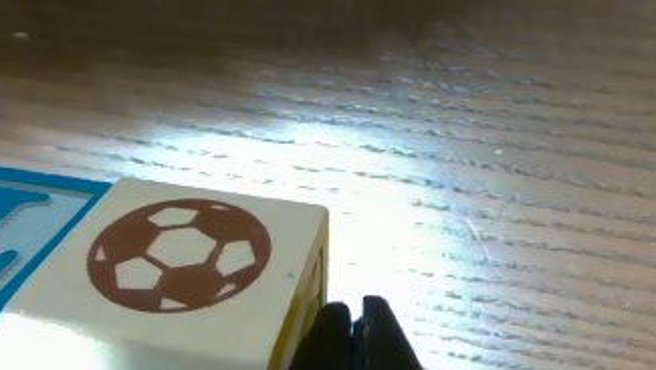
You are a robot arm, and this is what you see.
**Question:** Guess how far the surface at (39, 7) is from the lens. In centimeters, please. Tell me briefly.
**Answer:** 13.7 centimeters.

**Question:** What's the z-distance of the surface at (198, 168) from the camera in centimeters? Tell me briefly.
**Answer:** About 14.7 centimeters from the camera.

**Question:** How far away does the surface at (77, 148) sit from the point where this was shot in centimeters? Tell me briefly.
**Answer:** Maybe 14.9 centimeters.

**Question:** Tell me if the surface at (91, 13) is beyond 33 centimeters from the camera.
**Answer:** No.

